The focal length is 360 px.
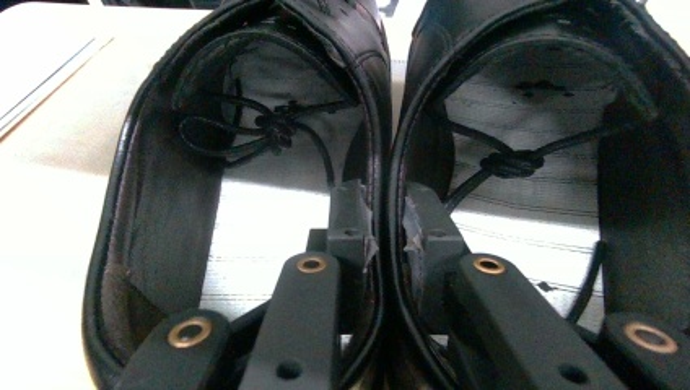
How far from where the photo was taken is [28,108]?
304mm

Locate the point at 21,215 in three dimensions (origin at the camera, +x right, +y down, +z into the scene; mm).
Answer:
(-215, 14, 234)

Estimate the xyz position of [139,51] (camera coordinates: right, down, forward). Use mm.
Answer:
(-201, -140, 343)

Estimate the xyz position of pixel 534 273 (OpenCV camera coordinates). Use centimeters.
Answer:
(9.9, 4.1, 18.4)

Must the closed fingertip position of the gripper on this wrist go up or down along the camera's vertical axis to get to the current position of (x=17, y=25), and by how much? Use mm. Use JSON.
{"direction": "up", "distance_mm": 196}

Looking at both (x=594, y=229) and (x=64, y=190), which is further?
(x=64, y=190)

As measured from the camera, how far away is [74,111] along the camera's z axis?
294mm

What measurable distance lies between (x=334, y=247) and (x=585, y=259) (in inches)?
6.55

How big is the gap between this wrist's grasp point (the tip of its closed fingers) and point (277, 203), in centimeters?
12.3

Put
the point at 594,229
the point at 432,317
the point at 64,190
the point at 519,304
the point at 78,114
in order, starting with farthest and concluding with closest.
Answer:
the point at 78,114 → the point at 64,190 → the point at 594,229 → the point at 432,317 → the point at 519,304

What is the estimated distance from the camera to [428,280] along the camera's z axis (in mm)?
80

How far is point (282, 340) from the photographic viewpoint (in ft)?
0.177

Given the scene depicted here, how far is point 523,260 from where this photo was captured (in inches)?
7.40

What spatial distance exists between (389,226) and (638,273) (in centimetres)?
13.8

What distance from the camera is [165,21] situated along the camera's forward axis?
14.79 inches

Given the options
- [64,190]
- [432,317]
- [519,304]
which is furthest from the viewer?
[64,190]

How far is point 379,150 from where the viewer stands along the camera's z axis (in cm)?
11.0

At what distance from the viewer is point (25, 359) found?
0.182 m

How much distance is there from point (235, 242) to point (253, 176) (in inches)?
1.92

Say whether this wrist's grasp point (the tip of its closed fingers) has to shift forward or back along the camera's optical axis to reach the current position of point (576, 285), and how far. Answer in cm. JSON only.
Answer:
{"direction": "forward", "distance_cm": 6.6}

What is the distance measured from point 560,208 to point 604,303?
2.07 inches

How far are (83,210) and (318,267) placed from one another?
0.231 metres

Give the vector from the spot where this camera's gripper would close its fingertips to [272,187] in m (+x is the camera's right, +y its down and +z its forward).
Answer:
(-0.056, -0.011, 0.118)

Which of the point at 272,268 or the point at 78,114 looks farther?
the point at 78,114

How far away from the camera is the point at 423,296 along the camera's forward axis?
0.265 feet

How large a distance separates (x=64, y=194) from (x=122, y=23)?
0.236 m

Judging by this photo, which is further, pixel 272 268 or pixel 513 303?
pixel 272 268
